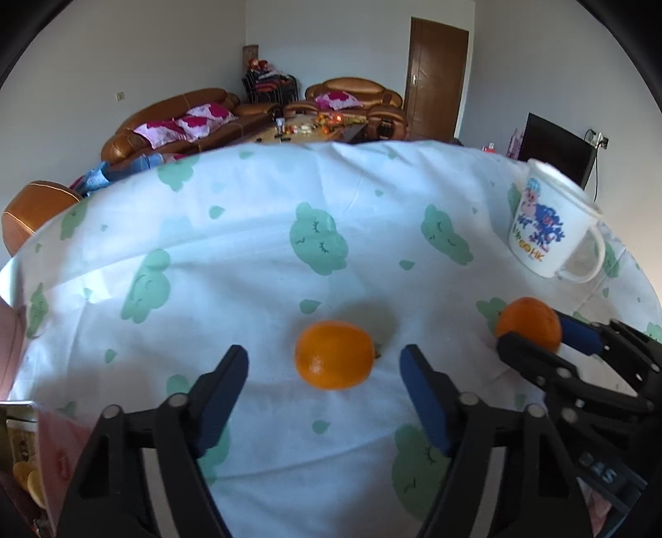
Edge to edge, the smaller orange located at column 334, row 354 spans 3.9 cm.
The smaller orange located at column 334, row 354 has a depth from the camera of 11.2 cm.
